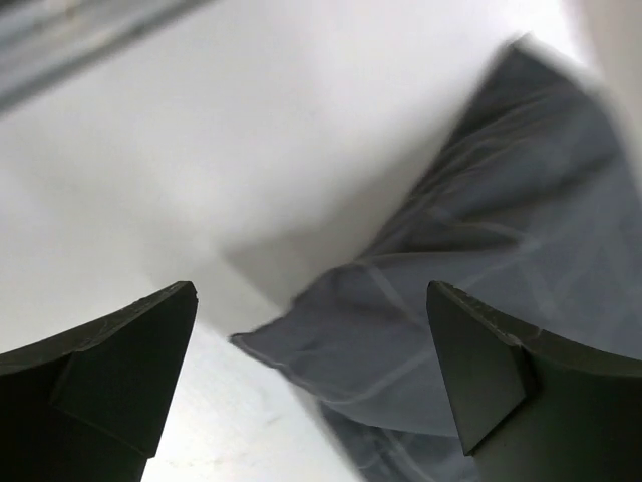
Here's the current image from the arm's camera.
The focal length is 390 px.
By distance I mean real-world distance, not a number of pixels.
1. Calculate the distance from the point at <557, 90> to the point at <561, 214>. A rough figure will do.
Around 5 inches, point to point.
